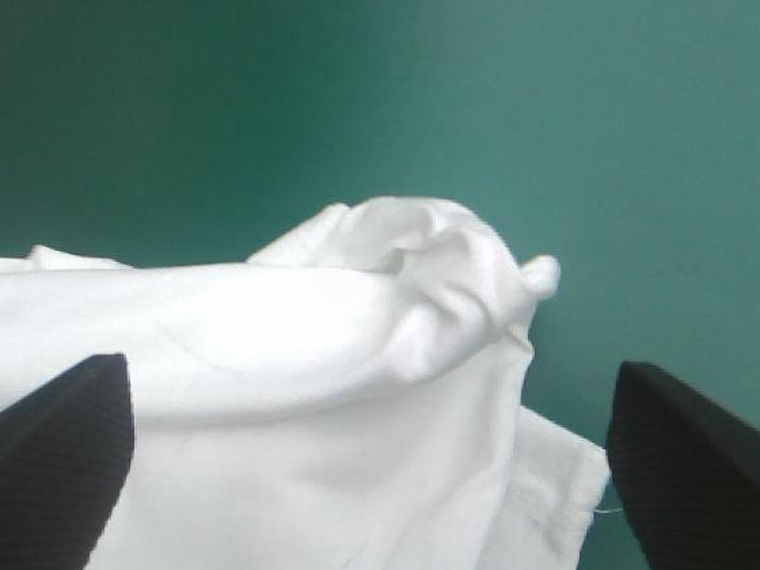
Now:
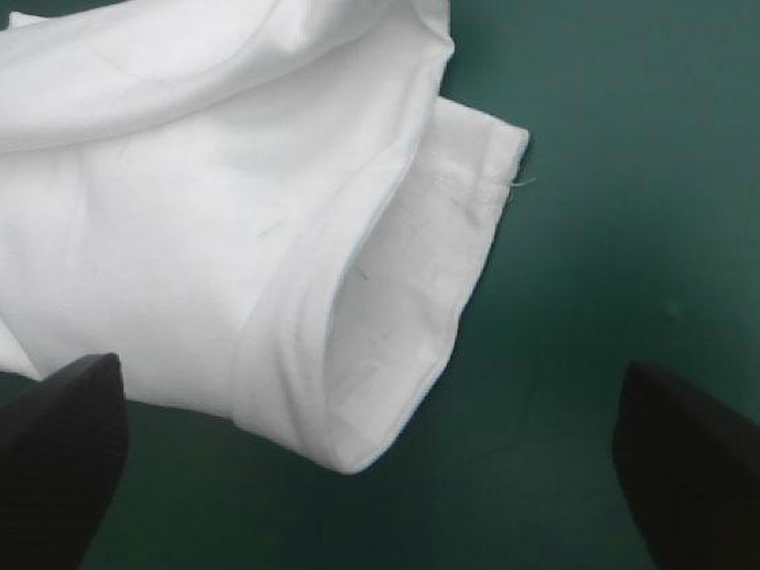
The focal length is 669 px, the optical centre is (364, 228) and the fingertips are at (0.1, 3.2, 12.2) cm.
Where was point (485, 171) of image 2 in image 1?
[572, 496]
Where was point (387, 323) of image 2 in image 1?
out of view
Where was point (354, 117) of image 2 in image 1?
[442, 428]
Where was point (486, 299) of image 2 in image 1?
out of view
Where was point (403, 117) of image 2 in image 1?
[493, 433]
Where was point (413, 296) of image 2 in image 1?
out of view
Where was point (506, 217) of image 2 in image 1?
[588, 543]
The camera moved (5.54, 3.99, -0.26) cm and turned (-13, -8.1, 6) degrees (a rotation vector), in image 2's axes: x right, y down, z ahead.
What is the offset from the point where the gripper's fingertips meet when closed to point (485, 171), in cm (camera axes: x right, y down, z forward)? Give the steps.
Match in image 1: (572, 496)
Lens distortion: small
Without the rotation = (572, 496) rotated by (13, 8.1, -6) degrees = (685, 315)
Disparity in x = 685 − 485 = 200 px
Pixels from centre = 685 − 364 = 321 px
Depth = (focal length × move right − pixels from centre × move ahead) ÷ disparity = (669 × 5.54 − 321 × (-0.26)) ÷ 200 = (3706.26 − (-83.46)) ÷ 200 = 3789.72 ÷ 200 = 18.9 cm
Right of the camera = (x − centre x) × depth ÷ focal length = (485 − 364) × 18.9 ÷ 669 = 3.4 cm
Down from the camera = (y − centre y) × depth ÷ focal length = (171 − 228) × 18.9 ÷ 669 = -1.6 cm
Offset = (right, down, depth) − fingertips = (3.4, -1.6, 18.9) − (0.1, 3.2, 12.2) = (3.3, -4.8, 6.7) cm
Between the fingers? no
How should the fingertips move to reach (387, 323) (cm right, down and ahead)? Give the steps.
Match in image 1: out of view, so can't triangulate
Estimated depth ≈ 20.1 cm
Right of the camera = (x − centre x) × depth ÷ focal length = (387 − 364) × 20.1 ÷ 669 = 0.7 cm
Down from the camera = (y − centre y) × depth ÷ focal length = (323 − 228) × 20.1 ÷ 669 = 2.9 cm
Offset = (right, down, depth) − fingertips = (0.7, 2.9, 20.1) − (0.1, 3.2, 12.2) = (0.6, -0.3, 7.9) cm
Between the fingers? no
